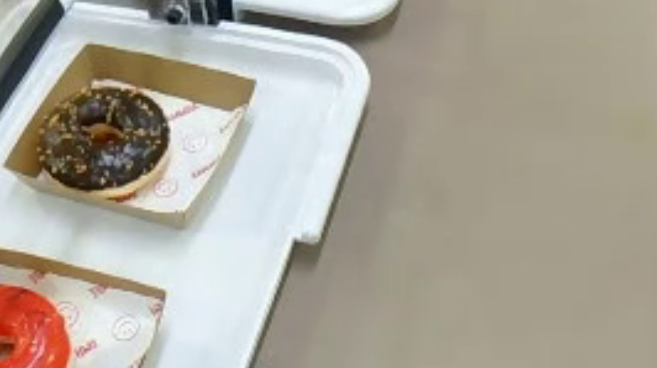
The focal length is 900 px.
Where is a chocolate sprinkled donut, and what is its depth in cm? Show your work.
Position in the image: (107, 137)
Edge pixels: (42, 127), (166, 152)
Apparent size = √((166 - 42)² + (152 - 127)²) = 126 px
Actual size ≈ 9.1 cm
Depth = focal length · actual size / apparent size = 900 · 9.1 / 126 = 65.0 cm
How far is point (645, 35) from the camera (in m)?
0.675
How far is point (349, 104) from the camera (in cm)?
62.1
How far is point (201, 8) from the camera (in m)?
0.653
